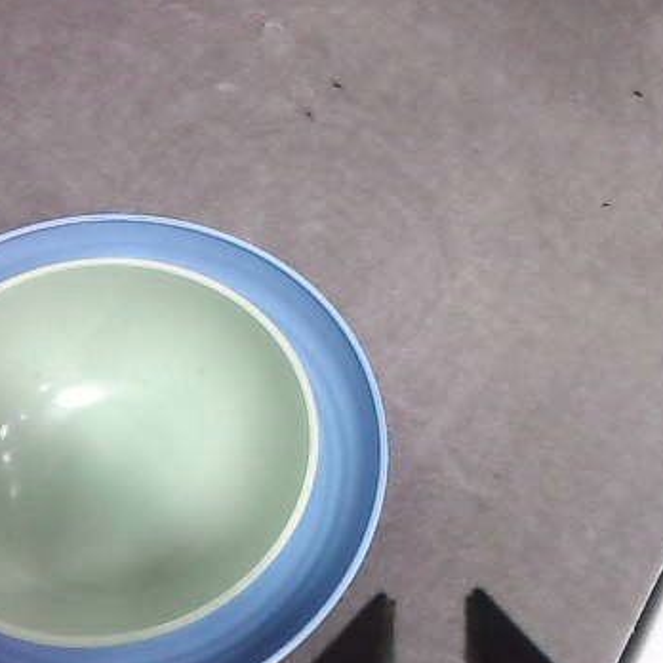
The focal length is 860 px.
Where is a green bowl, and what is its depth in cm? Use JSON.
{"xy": [101, 433], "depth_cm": 34.7}
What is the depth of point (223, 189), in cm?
40.0
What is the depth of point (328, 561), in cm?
32.9
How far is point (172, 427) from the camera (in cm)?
35.2
